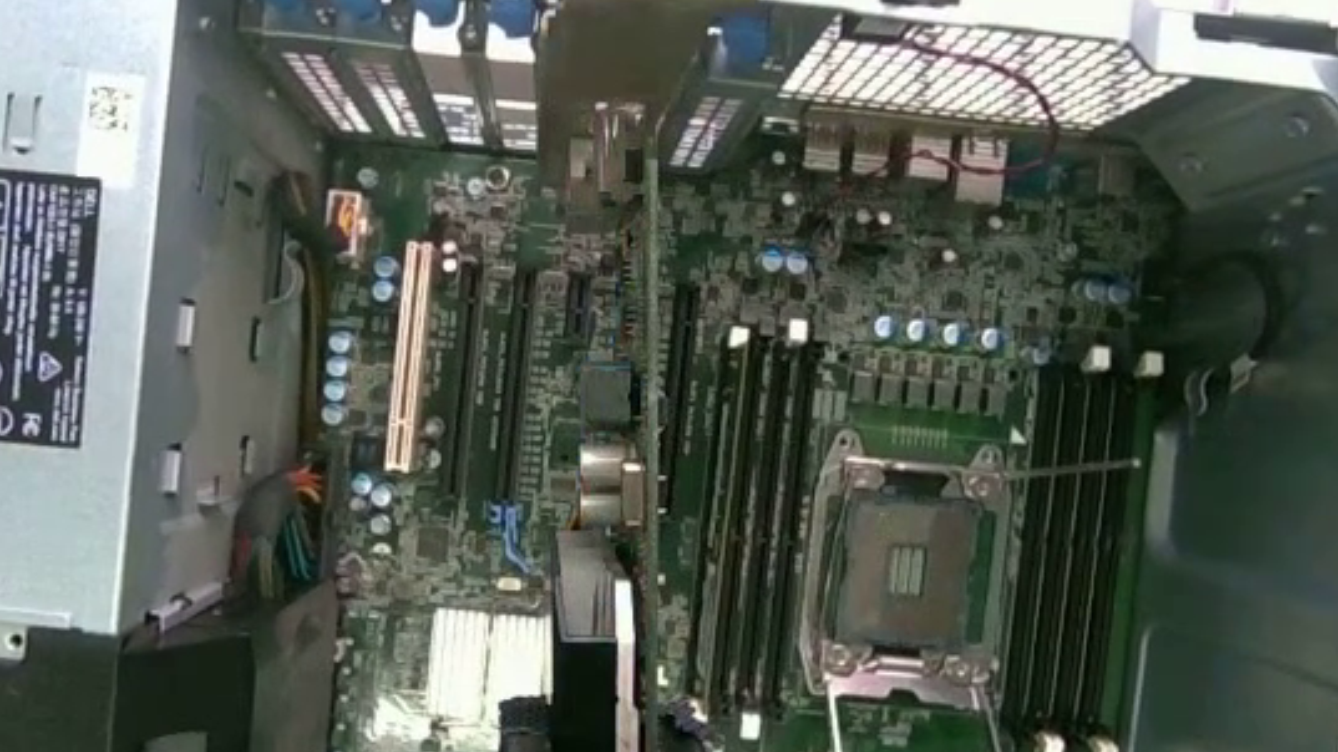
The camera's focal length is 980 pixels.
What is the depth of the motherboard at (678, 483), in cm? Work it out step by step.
Physical size: about 31.1 cm
Endpoints: (325, 460), (1136, 514)
Apparent size = sqrt((1136 - 325)^2 + (514 - 460)^2) = 813 px
Depth = focal length * physical size / apparent size = 980 * 31.1 / 813 = 37.5 cm
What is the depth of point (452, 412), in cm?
37.6
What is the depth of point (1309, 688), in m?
0.291
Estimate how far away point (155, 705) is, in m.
0.241
